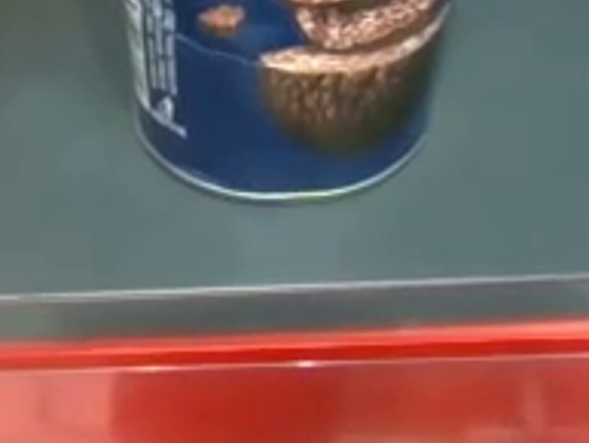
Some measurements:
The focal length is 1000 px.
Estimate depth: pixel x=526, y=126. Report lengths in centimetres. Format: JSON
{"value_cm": 23.2}

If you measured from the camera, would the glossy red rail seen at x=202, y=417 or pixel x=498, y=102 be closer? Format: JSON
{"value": "glossy red rail seen at x=202, y=417"}

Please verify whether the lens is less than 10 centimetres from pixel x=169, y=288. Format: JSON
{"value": false}

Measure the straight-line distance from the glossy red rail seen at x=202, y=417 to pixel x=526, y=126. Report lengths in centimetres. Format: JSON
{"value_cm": 9.7}

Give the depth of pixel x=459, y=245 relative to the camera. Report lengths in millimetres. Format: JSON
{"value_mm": 205}

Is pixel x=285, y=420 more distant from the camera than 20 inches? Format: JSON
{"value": false}

